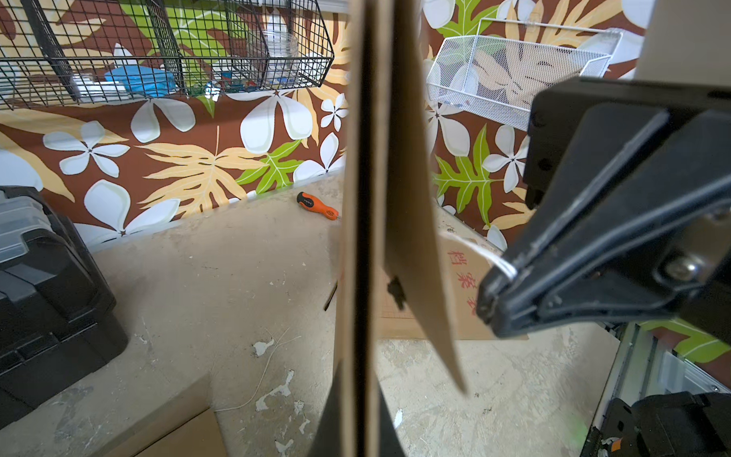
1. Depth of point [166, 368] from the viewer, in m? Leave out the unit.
0.367
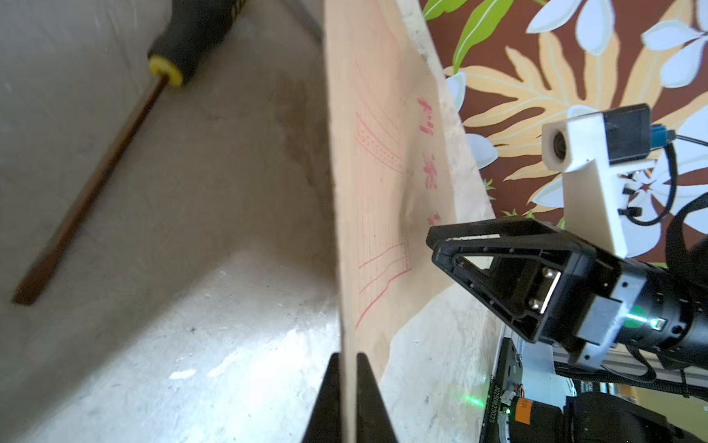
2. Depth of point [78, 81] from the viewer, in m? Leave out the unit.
0.108
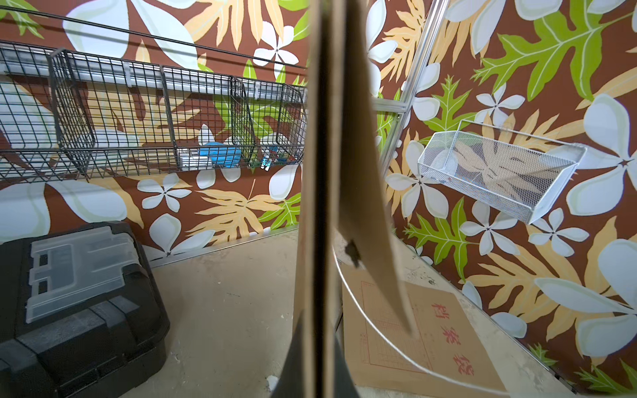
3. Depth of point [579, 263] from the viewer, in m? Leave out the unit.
0.483
